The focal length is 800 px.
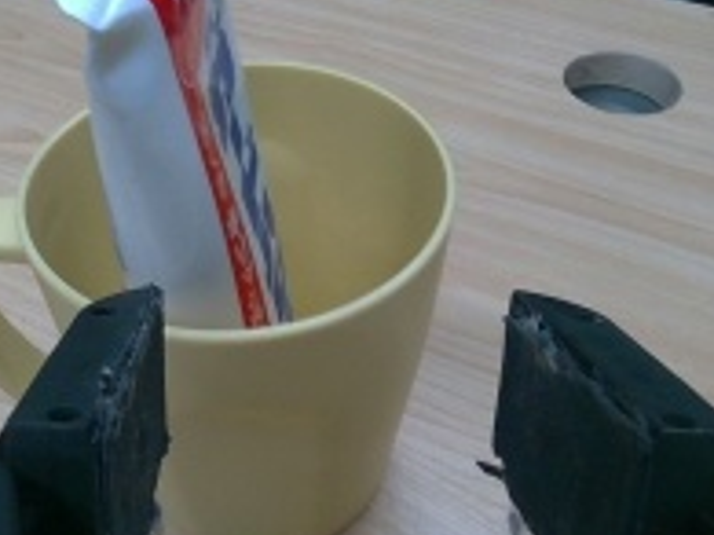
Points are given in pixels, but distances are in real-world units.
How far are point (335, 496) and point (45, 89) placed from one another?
0.859 feet

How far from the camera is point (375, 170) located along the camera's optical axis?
0.194 metres

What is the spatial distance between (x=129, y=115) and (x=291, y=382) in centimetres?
5.8

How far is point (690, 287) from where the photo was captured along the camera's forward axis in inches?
11.16

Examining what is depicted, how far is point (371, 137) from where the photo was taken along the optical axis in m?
0.190

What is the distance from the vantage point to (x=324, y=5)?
421 millimetres

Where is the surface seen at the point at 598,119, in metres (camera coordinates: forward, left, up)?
(0.353, -0.100, 0.062)

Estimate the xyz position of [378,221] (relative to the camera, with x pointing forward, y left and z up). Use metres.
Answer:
(0.199, -0.005, 0.011)

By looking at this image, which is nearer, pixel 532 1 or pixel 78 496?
pixel 78 496

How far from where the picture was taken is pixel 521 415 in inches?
3.92

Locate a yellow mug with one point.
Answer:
(283, 327)

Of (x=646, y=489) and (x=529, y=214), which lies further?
(x=529, y=214)

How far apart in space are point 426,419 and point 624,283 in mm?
91

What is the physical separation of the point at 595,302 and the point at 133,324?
0.704 feet

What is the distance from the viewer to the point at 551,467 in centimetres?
9.2

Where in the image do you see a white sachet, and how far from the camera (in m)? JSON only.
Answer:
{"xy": [181, 108], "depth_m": 0.112}

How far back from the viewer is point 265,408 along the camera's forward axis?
0.482 ft

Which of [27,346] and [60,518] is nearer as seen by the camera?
[60,518]

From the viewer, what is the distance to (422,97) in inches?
14.23
